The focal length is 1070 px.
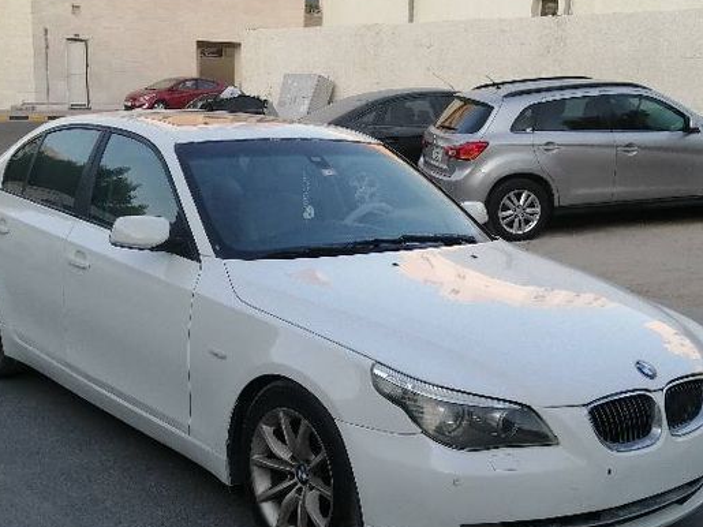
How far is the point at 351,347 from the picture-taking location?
3.78 metres

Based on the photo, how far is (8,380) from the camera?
21.1 ft

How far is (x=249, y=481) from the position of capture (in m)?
4.27

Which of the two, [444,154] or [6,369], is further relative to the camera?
[444,154]

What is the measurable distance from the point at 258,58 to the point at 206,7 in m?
16.0

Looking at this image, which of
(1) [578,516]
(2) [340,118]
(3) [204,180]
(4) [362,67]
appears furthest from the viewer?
(4) [362,67]

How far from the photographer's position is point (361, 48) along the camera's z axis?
938 inches

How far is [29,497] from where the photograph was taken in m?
4.69

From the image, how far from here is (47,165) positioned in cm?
597

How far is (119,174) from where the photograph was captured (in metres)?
5.31

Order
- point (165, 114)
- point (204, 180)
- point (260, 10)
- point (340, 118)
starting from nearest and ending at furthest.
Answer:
point (204, 180), point (165, 114), point (340, 118), point (260, 10)

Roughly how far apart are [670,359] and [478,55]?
1738cm

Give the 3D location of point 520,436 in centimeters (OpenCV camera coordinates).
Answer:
(57, 58, 356)

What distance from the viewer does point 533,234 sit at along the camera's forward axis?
12336 mm

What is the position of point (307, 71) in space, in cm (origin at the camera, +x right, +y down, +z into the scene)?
(-104, -452, 2560)

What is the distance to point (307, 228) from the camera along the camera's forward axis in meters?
4.83

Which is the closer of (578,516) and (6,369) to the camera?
(578,516)

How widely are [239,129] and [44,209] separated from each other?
4.04 ft

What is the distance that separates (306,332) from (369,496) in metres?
0.65

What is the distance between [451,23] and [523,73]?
217cm

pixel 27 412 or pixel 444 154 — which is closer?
pixel 27 412

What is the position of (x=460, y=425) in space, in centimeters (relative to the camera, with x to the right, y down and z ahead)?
(37, 54, 356)

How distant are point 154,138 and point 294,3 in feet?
136
